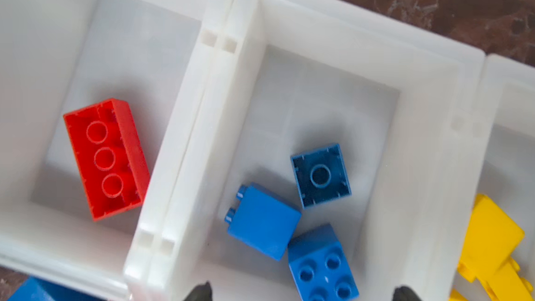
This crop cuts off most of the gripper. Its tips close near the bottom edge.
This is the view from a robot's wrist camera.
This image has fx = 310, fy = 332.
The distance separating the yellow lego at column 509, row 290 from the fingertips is 7 inches.
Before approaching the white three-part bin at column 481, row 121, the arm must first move 3 inches to the right and 1 inch up.
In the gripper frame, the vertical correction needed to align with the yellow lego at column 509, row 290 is 4 inches down.
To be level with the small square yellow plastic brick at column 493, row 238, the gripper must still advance 3 inches.
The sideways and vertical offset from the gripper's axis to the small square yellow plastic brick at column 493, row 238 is 5 inches to the right and 2 inches down.
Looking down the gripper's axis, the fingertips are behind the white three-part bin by 3 inches.
